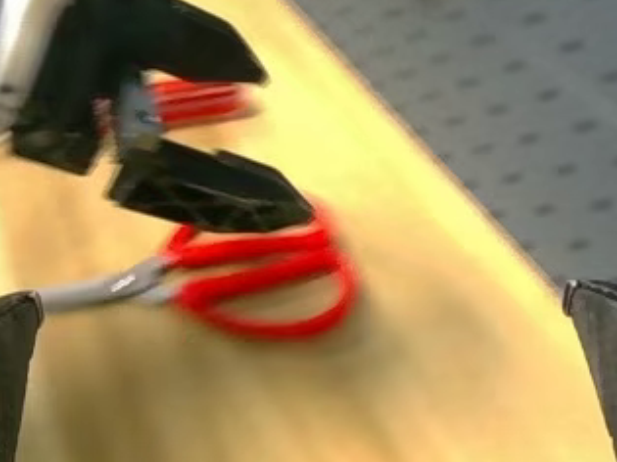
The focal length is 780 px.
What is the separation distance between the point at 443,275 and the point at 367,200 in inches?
2.37

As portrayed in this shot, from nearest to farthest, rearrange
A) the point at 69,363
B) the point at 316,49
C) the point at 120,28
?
the point at 120,28 → the point at 69,363 → the point at 316,49

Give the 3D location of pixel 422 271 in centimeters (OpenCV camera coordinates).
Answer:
(5.3, 1.9, 37.1)

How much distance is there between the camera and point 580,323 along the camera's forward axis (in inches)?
4.29

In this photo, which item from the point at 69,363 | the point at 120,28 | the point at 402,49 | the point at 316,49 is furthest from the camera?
the point at 316,49

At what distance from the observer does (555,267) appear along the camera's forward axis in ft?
1.21

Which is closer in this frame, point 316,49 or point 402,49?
point 402,49

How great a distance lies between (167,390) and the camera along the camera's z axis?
0.30m

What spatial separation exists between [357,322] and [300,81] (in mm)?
192

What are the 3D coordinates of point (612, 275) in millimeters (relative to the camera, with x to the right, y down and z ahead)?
(128, 19, 341)

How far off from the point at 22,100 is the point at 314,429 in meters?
0.16

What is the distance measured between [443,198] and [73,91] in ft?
0.75

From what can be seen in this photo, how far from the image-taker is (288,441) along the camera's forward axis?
295mm

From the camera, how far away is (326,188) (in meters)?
0.41

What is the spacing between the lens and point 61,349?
1.025ft

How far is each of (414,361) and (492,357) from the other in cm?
3.5

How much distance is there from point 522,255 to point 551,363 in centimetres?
6.5

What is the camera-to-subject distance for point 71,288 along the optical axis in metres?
0.33

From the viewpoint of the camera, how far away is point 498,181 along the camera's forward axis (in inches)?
15.47

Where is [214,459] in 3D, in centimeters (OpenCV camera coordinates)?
(-3.5, 8.5, 28.5)

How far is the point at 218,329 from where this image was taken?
33.0cm

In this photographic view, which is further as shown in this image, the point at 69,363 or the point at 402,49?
the point at 402,49

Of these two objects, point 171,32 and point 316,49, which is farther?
point 316,49
